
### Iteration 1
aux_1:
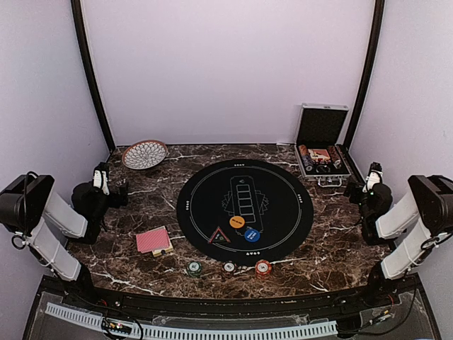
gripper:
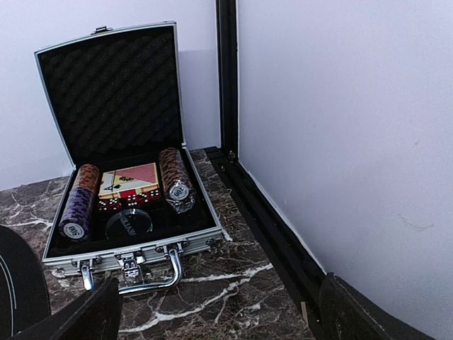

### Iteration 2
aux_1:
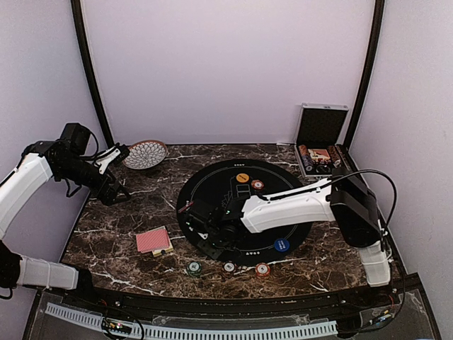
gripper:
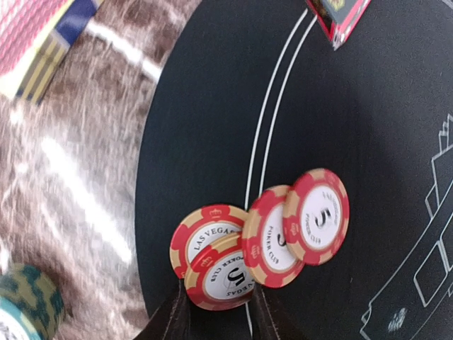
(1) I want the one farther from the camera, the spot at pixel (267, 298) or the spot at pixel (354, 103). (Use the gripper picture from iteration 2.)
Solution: The spot at pixel (354, 103).
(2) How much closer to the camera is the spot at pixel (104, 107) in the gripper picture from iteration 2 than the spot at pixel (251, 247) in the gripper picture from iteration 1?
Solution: 17.2cm.
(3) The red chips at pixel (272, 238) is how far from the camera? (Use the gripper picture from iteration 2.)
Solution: 8.5cm.
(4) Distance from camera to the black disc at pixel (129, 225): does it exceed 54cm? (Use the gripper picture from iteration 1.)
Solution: No.
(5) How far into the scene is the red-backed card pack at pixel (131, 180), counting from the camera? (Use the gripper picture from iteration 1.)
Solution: 33.7cm.
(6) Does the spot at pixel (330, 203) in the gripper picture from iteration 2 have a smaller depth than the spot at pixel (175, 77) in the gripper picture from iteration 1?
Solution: Yes.
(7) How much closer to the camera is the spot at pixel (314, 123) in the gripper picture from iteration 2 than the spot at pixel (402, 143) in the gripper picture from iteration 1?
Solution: 4.2cm.
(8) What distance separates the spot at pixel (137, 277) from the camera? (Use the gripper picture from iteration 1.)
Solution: 21.4cm.
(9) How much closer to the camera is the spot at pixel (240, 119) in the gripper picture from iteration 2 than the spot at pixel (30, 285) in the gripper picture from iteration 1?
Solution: 10.5cm.
